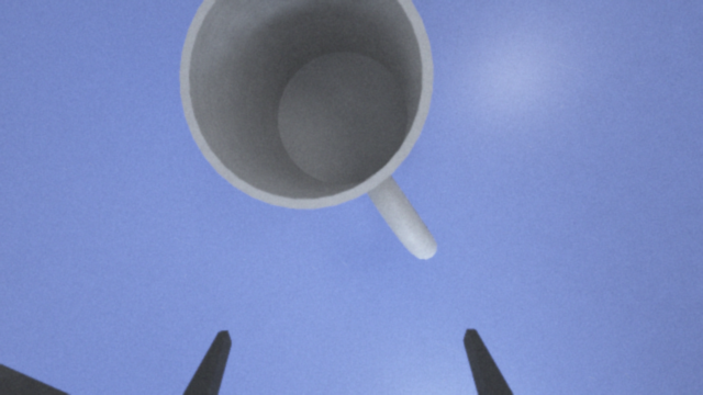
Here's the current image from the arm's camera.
How far does the hand need to go straight ahead to be even with the mug located at (311, 101), in cm? Roughly is fine.
=> 13cm.
In this image, is the spot at pixel (256, 184) less than 2cm from the tips of the fingers? Reply YES or NO.
=> NO.
In this wrist-cam shot, is the mug located at (311, 101) on the left or the right side of the fingers?
=> Left.
After a 5cm push forward along its pointing axis, is the end effector still shy of the spot at pixel (124, 280)? Reply YES or NO.
=> YES.
Estimate how much forward motion is left before the fingertips draw level with the spot at pixel (3, 114). [cm] Roughly is fine.
=> 15cm.
The spot at pixel (124, 280) — left of the gripper or not? Reply YES or NO.
=> YES.
